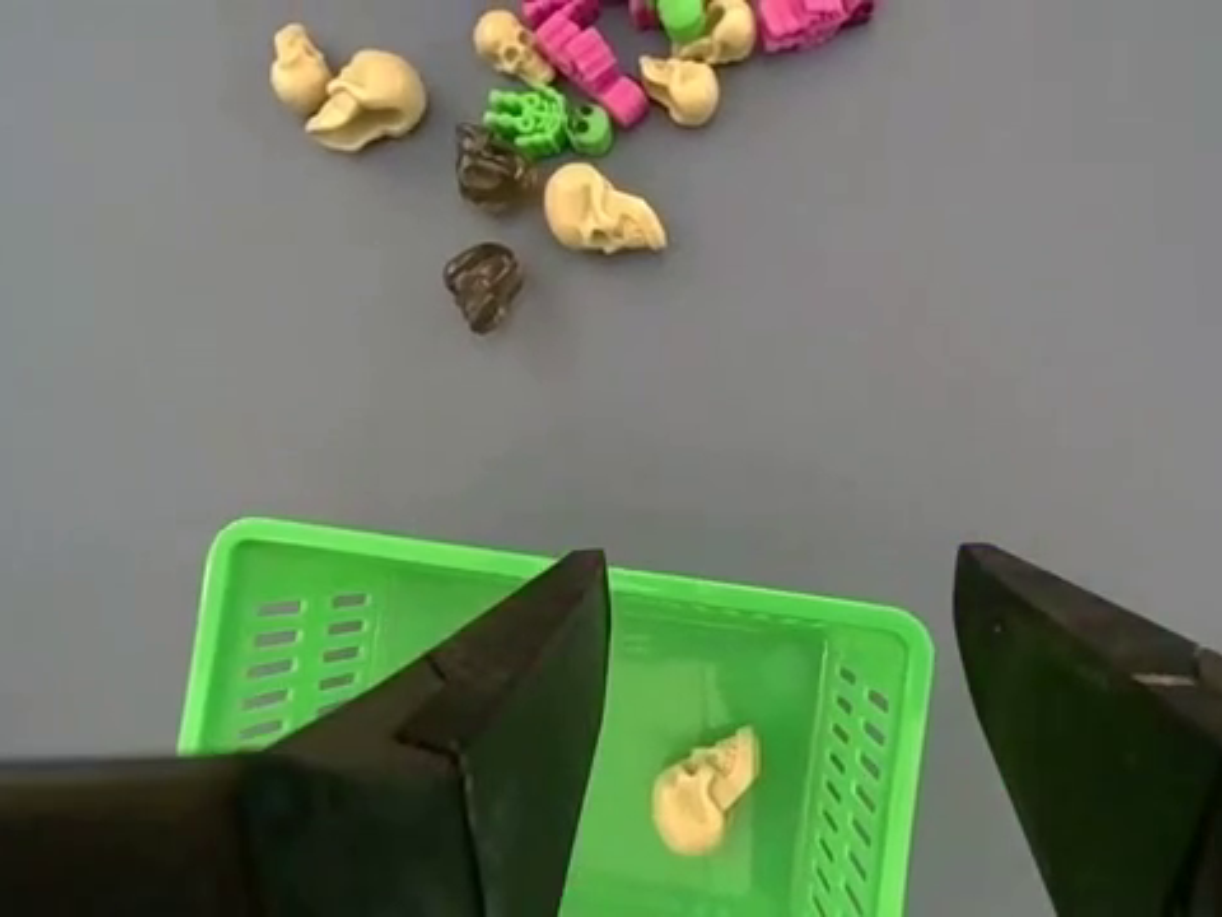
**Question:** Is the cream skull @ [698, 780] more than 0.04 m in width?
**Answer:** no

**Question:** Can you estimate how long the cream skull @ [698, 780] is in m?
**Answer:** 0.029

**Question:** Where along the depth axis is the cream skull @ [698, 780], counting from the camera in m?
**Answer:** 0.199

**Question:** i need the depth for the green tray @ [296, 612]
Give it in m.
**Answer:** 0.195

